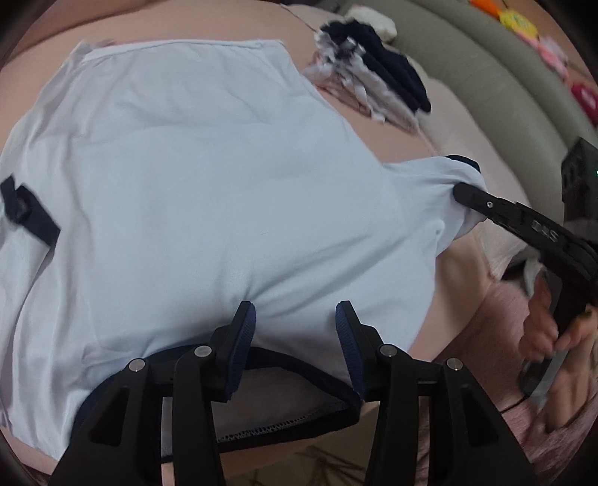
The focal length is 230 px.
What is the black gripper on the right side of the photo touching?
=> A white shirt sleeve
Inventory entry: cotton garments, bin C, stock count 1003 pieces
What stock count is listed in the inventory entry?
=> 1003 pieces
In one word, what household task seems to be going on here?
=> Folding
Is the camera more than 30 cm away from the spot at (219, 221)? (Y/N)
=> N
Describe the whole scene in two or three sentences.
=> A white shirt with dark trim is spread out on a peach-pink sheet, with black gripper jaws over it in the foreground. A hand at the right holds another black gripper that reaches to the shirt's sleeve. A small stack of folded dark and light cloth sits near the top, beside a greyish-green padded surface.
